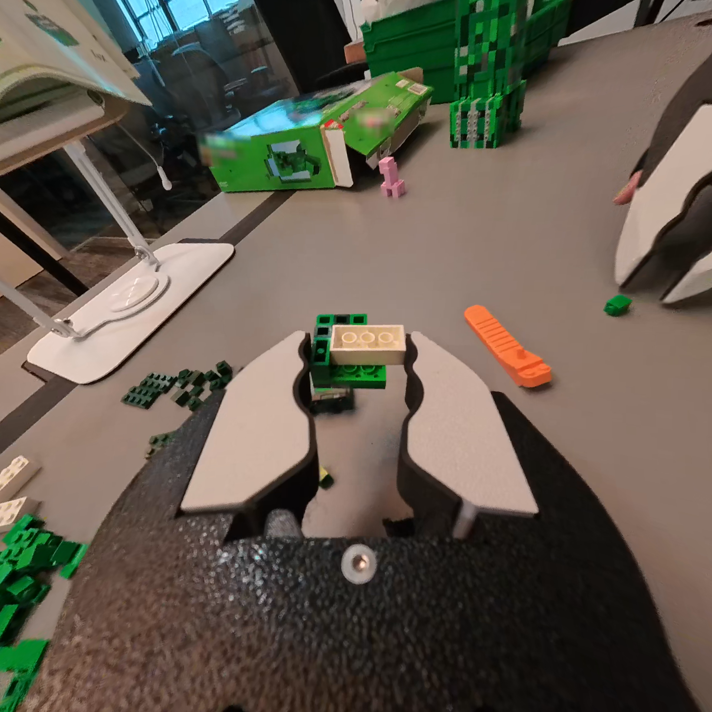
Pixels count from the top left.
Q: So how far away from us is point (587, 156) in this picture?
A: 0.312 metres
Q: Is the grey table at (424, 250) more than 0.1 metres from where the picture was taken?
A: yes
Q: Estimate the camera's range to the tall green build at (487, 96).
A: 0.361 metres
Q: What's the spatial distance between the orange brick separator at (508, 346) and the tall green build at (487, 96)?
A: 0.361 metres
